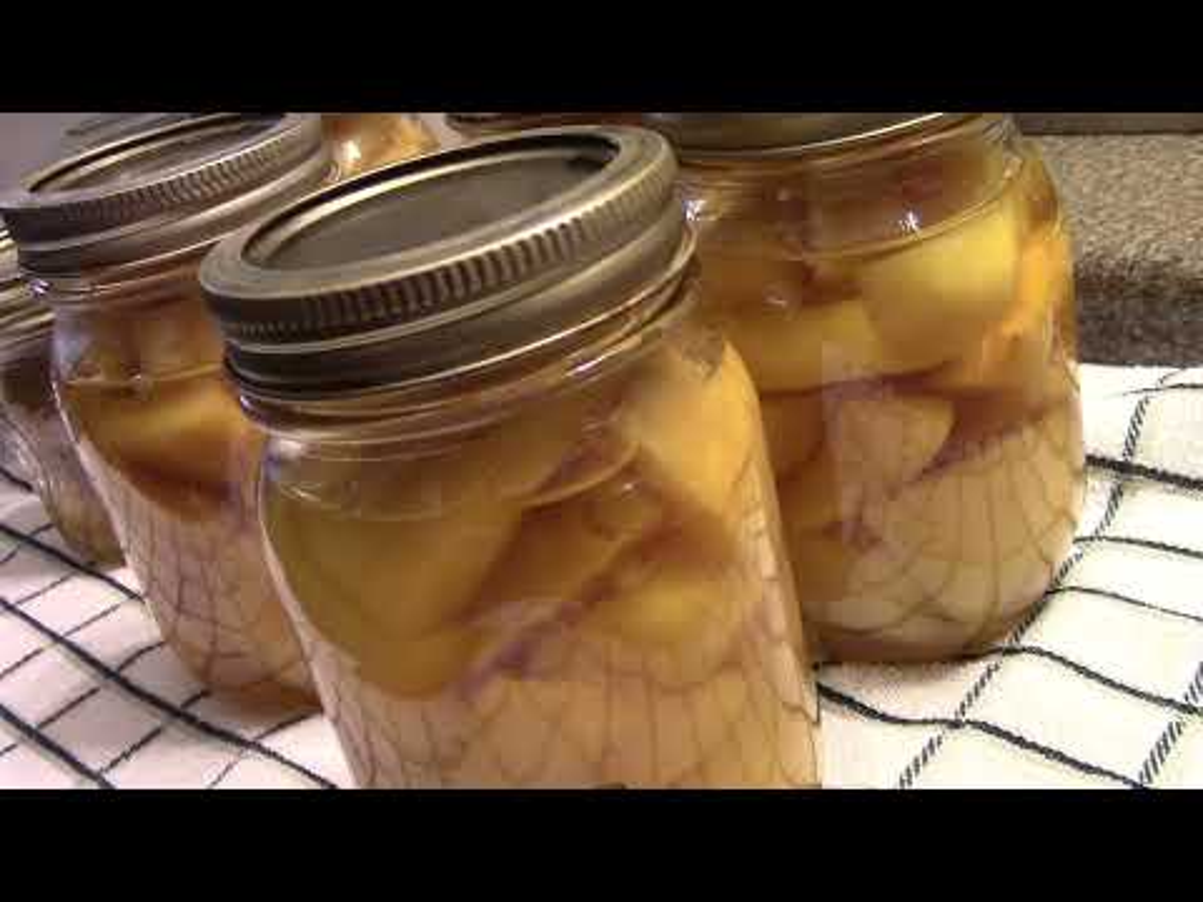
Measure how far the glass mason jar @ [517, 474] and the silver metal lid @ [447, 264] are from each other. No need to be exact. Roughly 4 centimeters
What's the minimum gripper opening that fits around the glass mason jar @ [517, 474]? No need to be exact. Roughly 8 centimeters
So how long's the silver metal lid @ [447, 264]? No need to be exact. Roughly 7 centimeters
